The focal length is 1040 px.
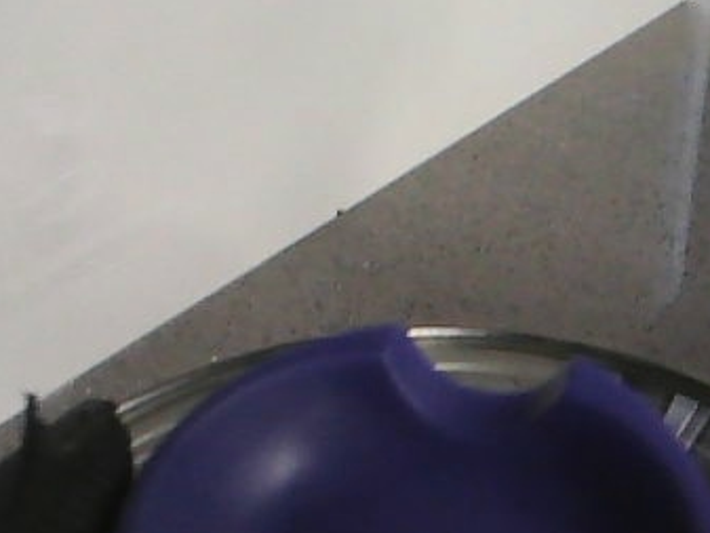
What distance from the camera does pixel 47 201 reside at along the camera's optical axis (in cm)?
37.9

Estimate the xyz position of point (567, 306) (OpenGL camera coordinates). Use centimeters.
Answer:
(9.2, -1.8, -44.7)

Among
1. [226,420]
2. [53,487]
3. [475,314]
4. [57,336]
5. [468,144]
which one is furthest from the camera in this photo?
[468,144]

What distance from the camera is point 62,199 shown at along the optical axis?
383 millimetres

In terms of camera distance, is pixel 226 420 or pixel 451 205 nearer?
pixel 226 420

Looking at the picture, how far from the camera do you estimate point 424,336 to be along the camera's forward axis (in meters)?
0.20

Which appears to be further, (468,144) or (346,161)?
(468,144)

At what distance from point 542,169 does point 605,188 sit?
3.6cm

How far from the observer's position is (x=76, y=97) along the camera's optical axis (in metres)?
0.37

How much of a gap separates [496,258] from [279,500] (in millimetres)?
371

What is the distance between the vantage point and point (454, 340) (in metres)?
0.20

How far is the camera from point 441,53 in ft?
1.70

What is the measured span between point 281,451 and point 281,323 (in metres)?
0.33

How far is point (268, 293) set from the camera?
46.2 centimetres

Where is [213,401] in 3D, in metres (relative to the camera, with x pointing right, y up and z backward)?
(-0.015, -0.015, -0.117)

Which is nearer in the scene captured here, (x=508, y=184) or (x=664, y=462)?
(x=664, y=462)

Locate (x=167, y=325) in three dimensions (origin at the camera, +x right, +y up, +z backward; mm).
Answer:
(-77, -24, -448)

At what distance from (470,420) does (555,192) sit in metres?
0.41

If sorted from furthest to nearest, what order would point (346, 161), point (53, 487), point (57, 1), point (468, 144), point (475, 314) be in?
point (468, 144) > point (346, 161) > point (475, 314) > point (57, 1) > point (53, 487)

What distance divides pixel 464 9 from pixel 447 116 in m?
0.06

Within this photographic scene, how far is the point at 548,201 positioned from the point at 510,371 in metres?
0.33

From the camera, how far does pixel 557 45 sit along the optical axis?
0.60 metres

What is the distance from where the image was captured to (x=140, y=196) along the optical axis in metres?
0.41
